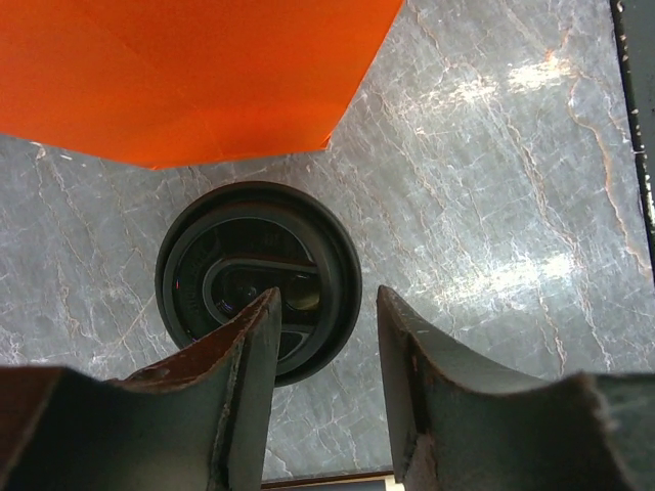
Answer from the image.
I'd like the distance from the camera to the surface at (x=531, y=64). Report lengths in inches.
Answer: 9.5 in.
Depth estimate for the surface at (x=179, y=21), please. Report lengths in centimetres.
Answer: 7.6 cm.
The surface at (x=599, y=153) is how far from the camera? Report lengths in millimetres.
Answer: 244 mm.
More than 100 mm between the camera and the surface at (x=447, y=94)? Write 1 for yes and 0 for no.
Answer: 1
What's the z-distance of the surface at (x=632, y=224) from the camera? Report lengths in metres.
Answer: 0.247 m.
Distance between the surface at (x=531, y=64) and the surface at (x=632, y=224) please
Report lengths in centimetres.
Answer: 11.7 cm.
